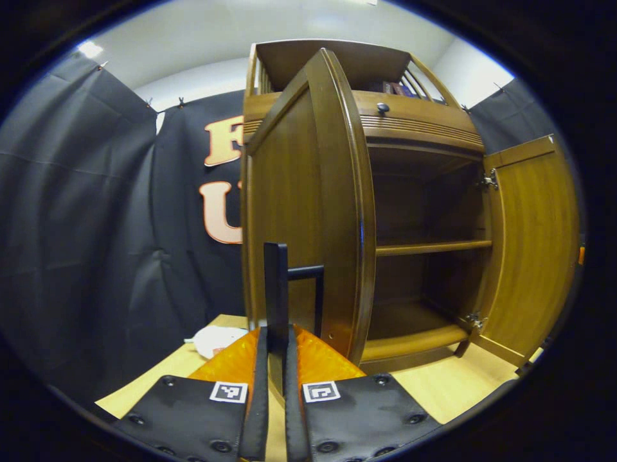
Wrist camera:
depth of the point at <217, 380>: 0.061 meters
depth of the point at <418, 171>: 0.551 meters
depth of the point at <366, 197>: 0.133 meters
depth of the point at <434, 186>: 0.611 meters
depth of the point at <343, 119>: 0.131 meters
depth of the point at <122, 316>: 0.501 meters
